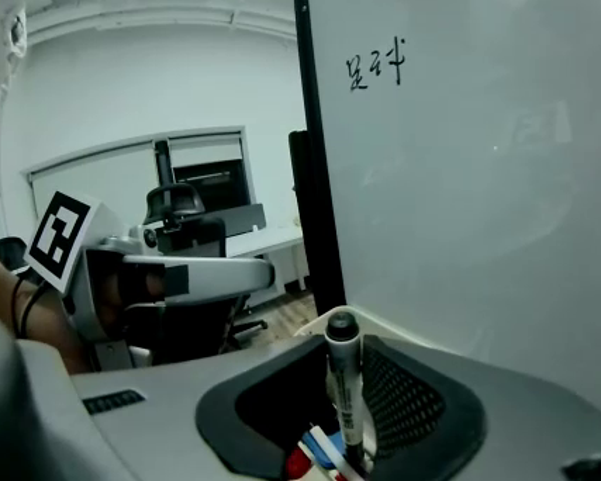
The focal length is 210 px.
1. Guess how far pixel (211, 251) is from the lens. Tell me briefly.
Close to 1.223 meters.
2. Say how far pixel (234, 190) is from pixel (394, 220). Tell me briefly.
2.296 meters or so.
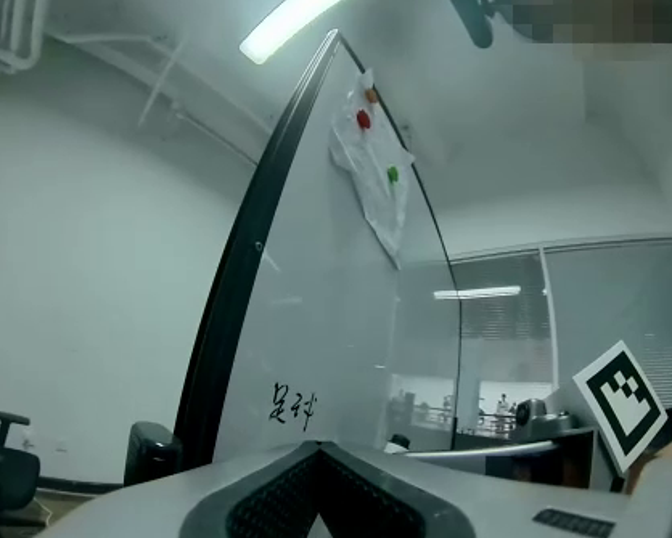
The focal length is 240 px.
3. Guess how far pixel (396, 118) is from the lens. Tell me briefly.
Close to 2.285 meters.
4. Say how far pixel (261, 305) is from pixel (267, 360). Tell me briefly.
0.034 meters or so.
